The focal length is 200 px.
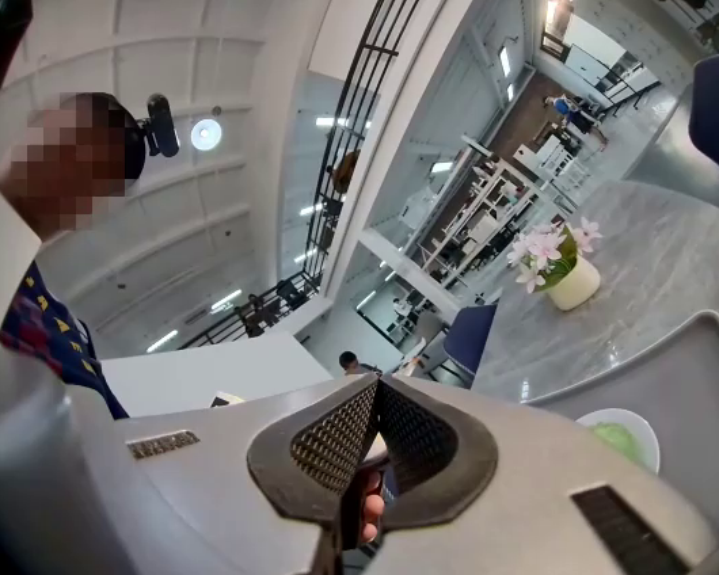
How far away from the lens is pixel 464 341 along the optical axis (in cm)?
76.1

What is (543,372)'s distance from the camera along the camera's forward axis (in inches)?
12.29

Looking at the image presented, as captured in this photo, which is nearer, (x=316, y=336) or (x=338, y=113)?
(x=338, y=113)

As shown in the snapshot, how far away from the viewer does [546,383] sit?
286 mm

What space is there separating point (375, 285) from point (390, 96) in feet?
16.082

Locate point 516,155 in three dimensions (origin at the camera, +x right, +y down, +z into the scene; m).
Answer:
(4.598, -3.940, 4.366)

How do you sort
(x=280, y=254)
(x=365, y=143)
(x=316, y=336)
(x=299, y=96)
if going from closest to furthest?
1. (x=365, y=143)
2. (x=299, y=96)
3. (x=316, y=336)
4. (x=280, y=254)

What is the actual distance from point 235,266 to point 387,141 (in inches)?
265.77

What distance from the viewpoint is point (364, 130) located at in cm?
278.8

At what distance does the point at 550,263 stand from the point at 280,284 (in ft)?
19.327

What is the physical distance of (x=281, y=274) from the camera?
298.47 inches

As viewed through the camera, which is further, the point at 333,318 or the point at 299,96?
the point at 333,318

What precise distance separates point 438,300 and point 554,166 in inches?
154.18

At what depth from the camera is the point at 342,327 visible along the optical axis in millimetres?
5904

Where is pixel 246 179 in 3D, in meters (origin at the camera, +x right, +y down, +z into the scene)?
(-3.199, -2.935, 4.941)

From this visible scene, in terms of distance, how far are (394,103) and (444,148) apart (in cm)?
246.9

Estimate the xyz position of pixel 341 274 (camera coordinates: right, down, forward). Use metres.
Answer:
(-0.412, -0.285, 4.571)

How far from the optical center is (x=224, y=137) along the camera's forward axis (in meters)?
3.675

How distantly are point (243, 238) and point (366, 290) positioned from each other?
14.649 feet

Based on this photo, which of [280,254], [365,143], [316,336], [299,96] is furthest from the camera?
[280,254]

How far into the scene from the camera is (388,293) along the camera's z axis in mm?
6224

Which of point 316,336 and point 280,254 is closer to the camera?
point 316,336

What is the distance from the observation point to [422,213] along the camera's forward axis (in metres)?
2.652
